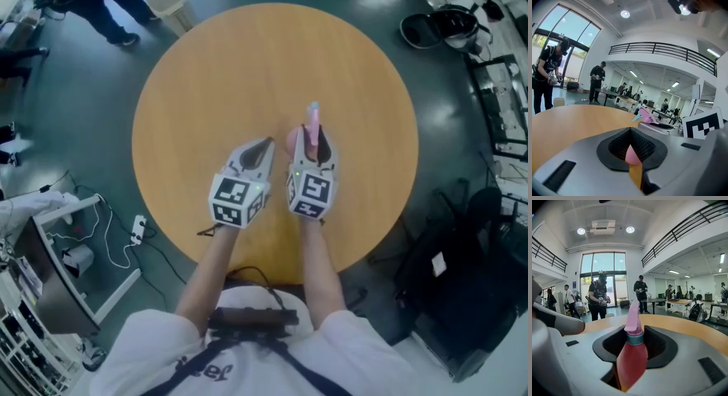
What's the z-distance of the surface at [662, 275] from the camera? About 3.73m from the camera.
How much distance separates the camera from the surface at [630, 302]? Approximately 3.25m.
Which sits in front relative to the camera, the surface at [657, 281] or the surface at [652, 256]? the surface at [652, 256]
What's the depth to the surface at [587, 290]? The camera is 3.05m from the surface at [587, 290].
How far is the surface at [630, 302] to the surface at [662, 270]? 2.66m
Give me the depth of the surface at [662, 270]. 2.91m or so.
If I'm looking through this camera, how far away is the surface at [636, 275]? 3.36m or so.
